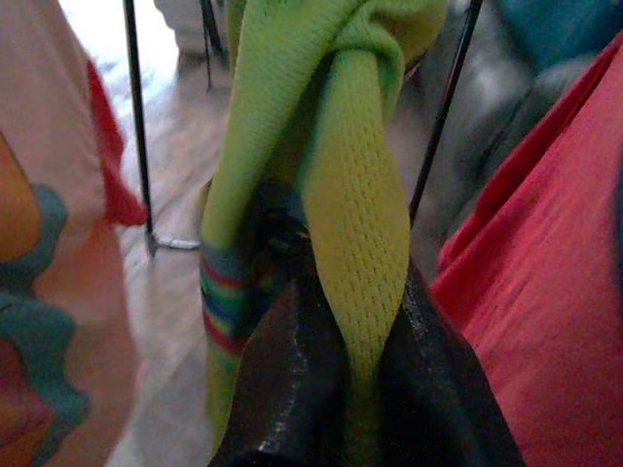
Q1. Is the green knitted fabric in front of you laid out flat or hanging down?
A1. It is hanging down.

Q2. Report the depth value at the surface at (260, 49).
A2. That's 6.8 cm.

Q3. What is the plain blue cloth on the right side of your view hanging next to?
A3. The plain cloth on the right is red, not blue; it hangs beside the green knitted fabric.

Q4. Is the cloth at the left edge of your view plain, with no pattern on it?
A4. No, it has a colourful pattern.

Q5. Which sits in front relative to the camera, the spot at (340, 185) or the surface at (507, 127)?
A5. The spot at (340, 185), it seems.

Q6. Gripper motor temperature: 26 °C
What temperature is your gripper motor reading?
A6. My gripper motor is reading 26 °C.

